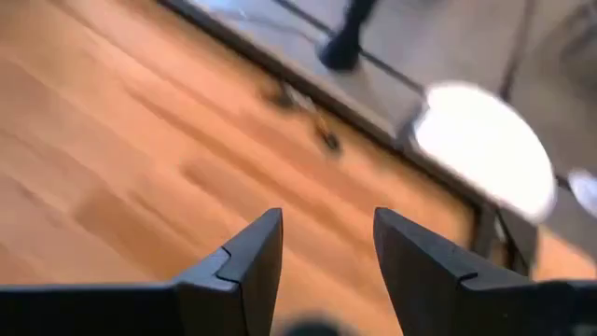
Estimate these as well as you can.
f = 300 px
> Identify whichever of the spot at pixel (386, 84) and the spot at pixel (59, 52) lies farther from the camera.
The spot at pixel (386, 84).
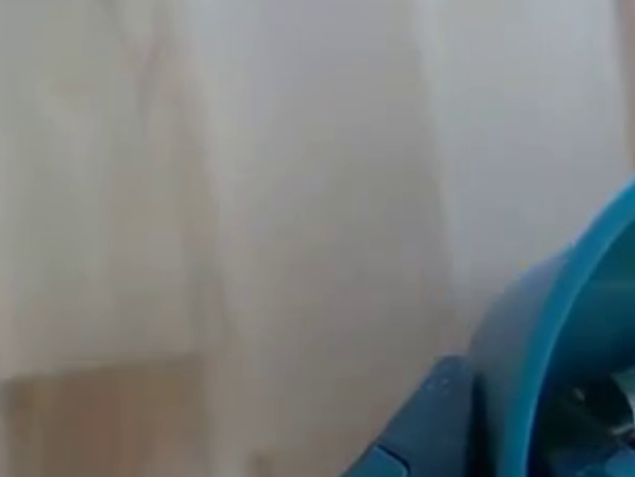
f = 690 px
> Identify whichever of the spot at pixel (477, 402) and the spot at pixel (389, 315) lies farther from the camera.
The spot at pixel (389, 315).
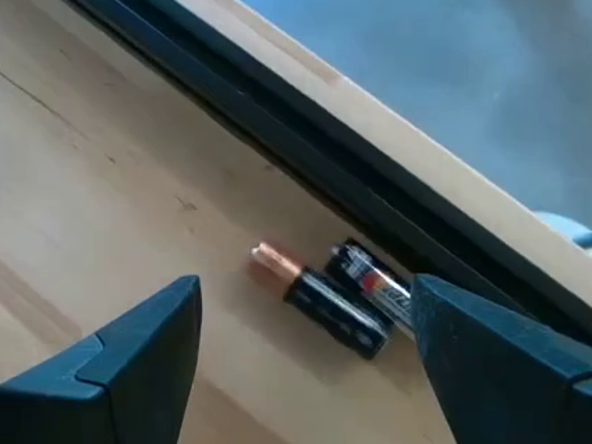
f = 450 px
> Identify whichever of the spot at pixel (339, 316) and the spot at pixel (141, 436) lies farther from the camera.
The spot at pixel (339, 316).
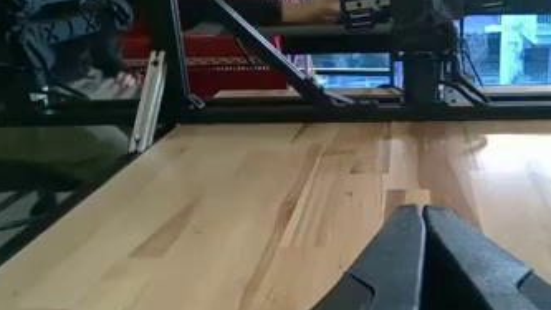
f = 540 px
> Identify whichever of the spot at pixel (325, 50) and the spot at pixel (2, 280) lies farther from the camera.
The spot at pixel (325, 50).
